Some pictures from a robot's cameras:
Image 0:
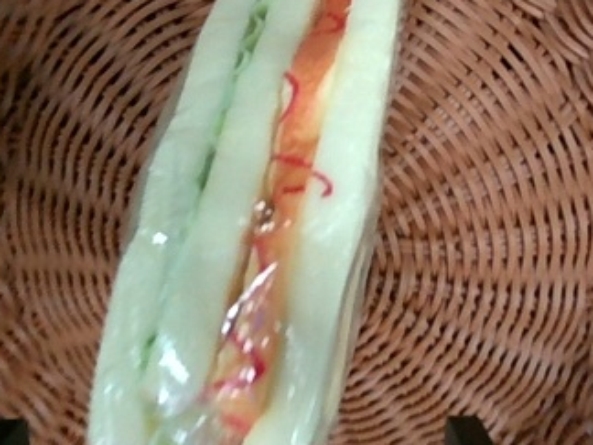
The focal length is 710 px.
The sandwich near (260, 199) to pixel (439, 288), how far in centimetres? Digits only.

10.9

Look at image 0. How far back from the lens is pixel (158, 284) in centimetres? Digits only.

14.9

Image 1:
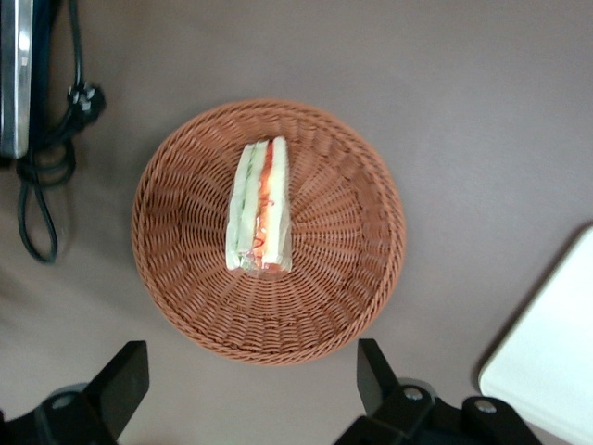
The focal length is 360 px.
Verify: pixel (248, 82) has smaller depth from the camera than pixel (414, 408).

no

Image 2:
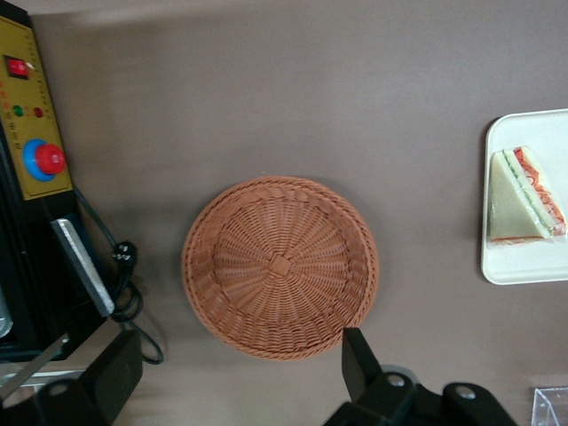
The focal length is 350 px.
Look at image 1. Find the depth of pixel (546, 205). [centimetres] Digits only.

41.4

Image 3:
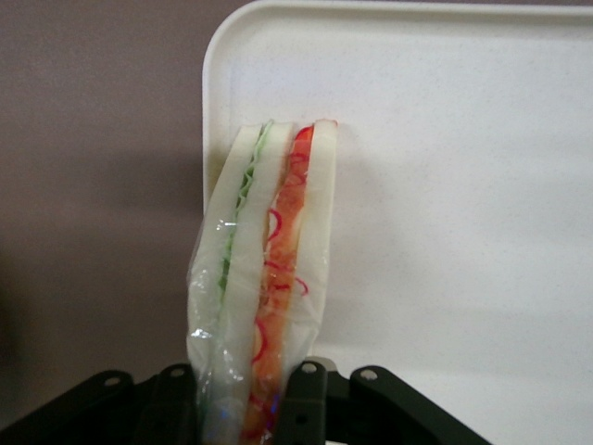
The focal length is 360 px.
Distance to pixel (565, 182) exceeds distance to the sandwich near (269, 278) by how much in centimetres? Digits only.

3.6

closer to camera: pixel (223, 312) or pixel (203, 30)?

pixel (223, 312)

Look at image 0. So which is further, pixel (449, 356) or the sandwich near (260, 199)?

pixel (449, 356)

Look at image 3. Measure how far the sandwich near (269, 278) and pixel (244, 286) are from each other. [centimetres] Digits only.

1.0

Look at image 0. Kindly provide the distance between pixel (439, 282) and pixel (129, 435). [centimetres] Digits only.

13.3

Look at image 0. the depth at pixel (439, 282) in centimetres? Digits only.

24.2

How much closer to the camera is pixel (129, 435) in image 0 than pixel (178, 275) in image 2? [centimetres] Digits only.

44.0

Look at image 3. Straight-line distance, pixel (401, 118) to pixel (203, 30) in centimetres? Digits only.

10.8

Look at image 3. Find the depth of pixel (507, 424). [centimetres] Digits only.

21.2

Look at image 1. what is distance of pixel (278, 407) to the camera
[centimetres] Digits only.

49.3

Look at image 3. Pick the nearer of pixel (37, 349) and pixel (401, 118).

pixel (401, 118)

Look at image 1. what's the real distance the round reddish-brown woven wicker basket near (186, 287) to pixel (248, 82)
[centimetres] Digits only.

24.7

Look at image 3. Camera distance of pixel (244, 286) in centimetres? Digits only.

13.7

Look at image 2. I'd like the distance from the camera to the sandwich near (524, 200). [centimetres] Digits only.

46.5

